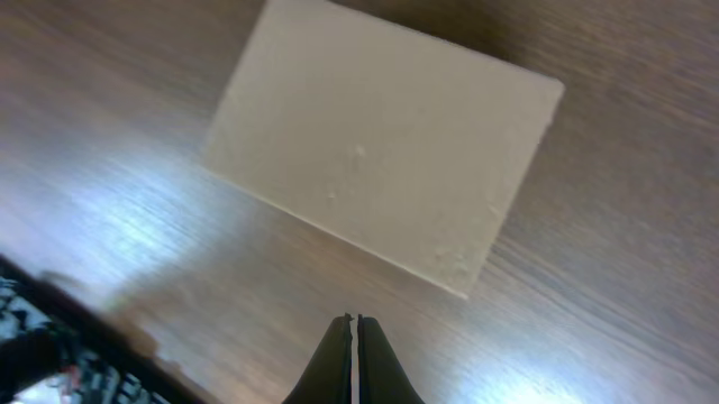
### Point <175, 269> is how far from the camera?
~42.0 cm.

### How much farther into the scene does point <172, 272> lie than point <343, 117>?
~18.0 cm.

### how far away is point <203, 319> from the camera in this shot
~41.7 cm.

